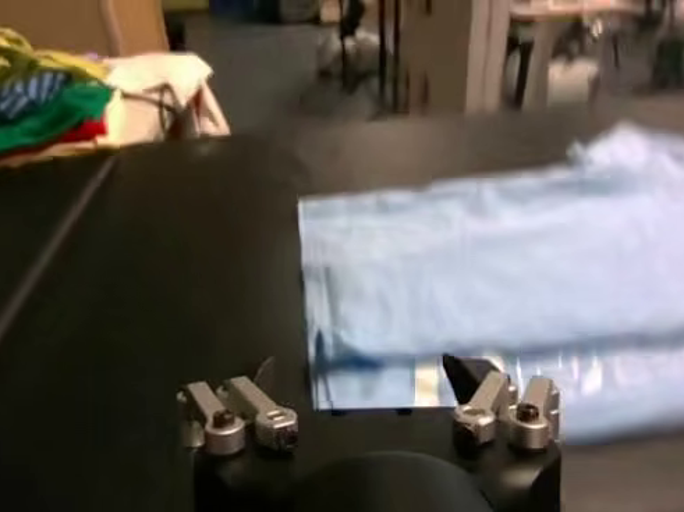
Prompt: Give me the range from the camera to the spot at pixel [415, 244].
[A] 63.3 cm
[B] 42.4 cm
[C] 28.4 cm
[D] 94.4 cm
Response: [B] 42.4 cm

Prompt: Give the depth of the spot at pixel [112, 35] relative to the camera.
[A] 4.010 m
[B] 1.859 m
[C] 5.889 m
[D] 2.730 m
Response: [B] 1.859 m

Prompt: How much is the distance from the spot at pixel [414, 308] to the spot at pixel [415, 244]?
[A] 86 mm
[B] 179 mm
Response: [A] 86 mm

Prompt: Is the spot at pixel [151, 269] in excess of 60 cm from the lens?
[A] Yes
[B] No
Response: [B] No

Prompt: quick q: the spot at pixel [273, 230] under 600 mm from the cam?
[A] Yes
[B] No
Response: [A] Yes

